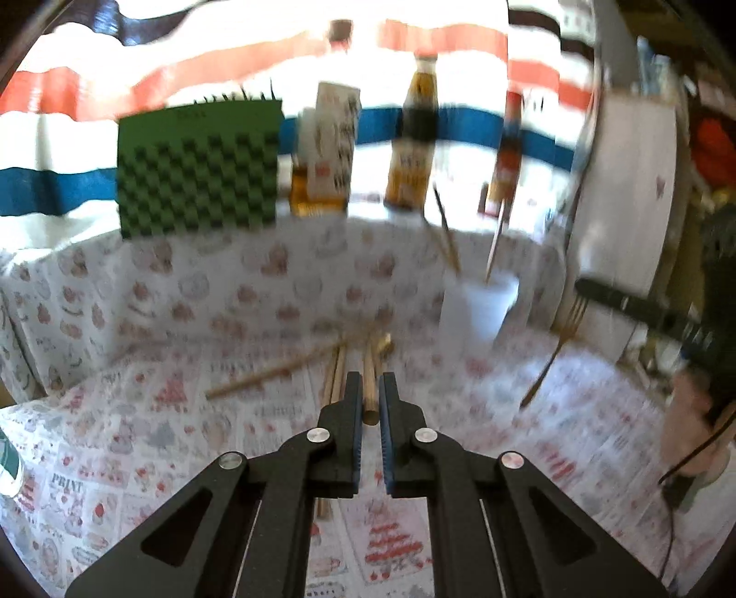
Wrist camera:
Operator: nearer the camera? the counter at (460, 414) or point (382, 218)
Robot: counter at (460, 414)
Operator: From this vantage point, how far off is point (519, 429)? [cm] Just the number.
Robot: 23.9
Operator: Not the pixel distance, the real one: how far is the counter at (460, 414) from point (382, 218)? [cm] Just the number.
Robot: 23.8
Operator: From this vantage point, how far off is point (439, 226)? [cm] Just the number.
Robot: 35.4
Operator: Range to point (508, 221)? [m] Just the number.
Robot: 0.436
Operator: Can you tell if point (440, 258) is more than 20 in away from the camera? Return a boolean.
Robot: false
